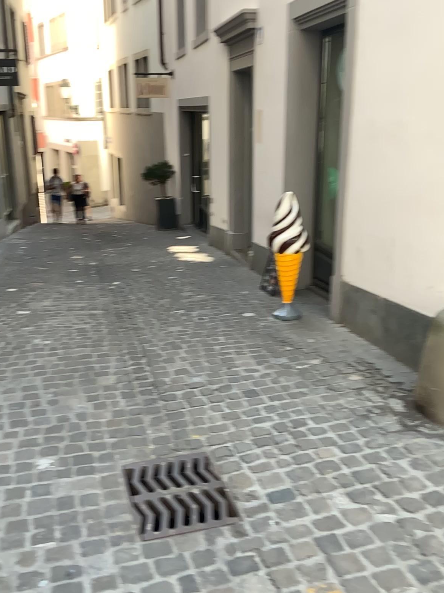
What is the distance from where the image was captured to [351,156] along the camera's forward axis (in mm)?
4004

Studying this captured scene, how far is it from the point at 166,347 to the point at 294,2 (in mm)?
2967

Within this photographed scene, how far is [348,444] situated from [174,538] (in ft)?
2.95

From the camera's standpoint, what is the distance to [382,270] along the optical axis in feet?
12.0

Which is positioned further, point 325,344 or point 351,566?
point 325,344

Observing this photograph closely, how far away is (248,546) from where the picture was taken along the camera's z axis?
206 cm

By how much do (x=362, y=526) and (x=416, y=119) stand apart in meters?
2.08

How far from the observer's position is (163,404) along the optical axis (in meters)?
3.13

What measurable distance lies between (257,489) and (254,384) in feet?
3.26

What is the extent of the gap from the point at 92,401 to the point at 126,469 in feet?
2.27

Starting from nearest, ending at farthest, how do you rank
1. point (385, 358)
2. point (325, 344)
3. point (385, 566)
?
point (385, 566) < point (385, 358) < point (325, 344)

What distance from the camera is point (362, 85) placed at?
3.74 metres

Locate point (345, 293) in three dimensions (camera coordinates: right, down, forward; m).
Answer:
(0.87, -0.02, 4.29)

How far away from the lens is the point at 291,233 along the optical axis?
15.3 ft

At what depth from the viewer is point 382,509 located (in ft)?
7.22

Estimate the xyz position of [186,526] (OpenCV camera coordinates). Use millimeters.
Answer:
(-129, 826, 2205)

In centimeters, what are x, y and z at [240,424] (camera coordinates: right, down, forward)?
(9, 60, 289)

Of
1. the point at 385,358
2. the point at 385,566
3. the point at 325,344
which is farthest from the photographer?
the point at 325,344

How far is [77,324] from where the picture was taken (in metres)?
4.57

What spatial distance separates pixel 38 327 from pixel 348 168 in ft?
8.23

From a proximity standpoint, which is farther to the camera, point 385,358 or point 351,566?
point 385,358

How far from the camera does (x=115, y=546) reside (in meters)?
2.08
